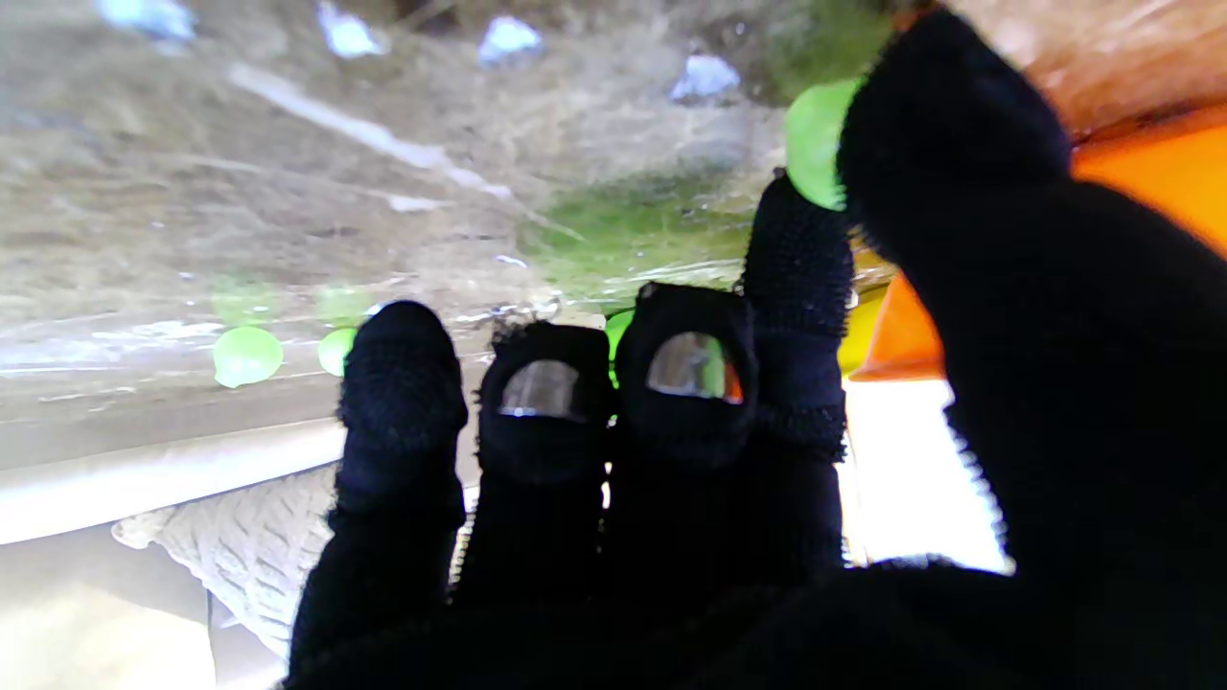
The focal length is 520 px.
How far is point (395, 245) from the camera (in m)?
0.123
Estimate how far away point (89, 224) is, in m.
0.091
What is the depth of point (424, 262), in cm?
13.9
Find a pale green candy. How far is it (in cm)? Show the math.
Position in the image: (249, 353)
Endpoints: (240, 328), (254, 383)
Size in pixels = √((254 - 240)² + (383 - 328)²) = 57 px
Real size ≈ 1.9 cm
Depth = focal length × real size / size in pixels = 520 × 1.9 / 57 = 17.3 cm
